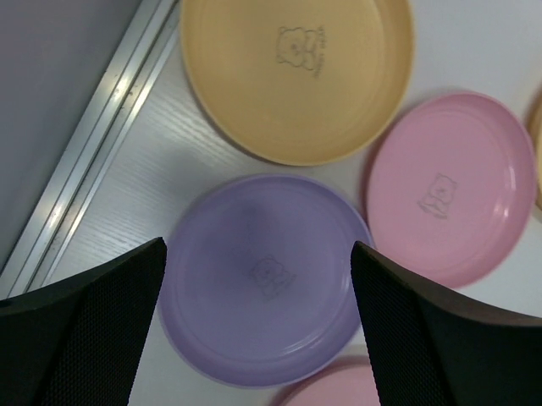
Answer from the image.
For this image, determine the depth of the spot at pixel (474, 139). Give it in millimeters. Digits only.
342
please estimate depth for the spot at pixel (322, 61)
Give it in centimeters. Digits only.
28.8
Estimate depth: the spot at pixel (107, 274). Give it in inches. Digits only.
3.9
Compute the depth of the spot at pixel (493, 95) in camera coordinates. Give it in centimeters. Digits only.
34.1
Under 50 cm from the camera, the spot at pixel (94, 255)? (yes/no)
yes
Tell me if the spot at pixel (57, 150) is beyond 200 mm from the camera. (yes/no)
yes
